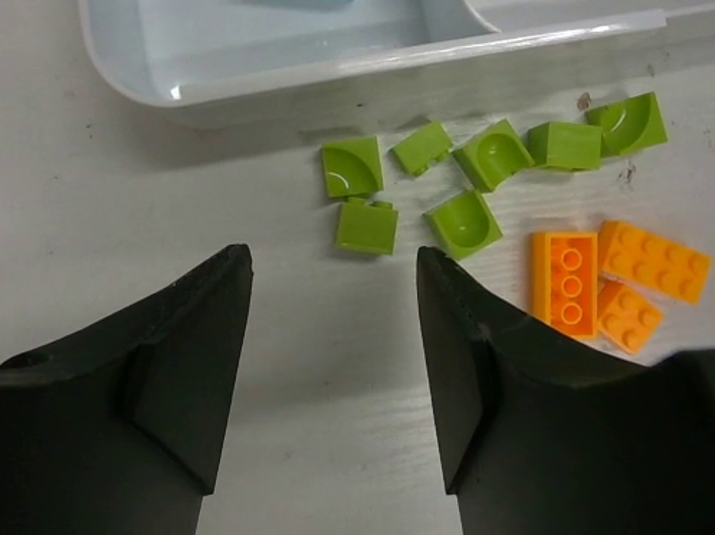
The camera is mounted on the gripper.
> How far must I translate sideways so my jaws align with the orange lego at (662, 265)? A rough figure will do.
0.10 m to the right, more or less.
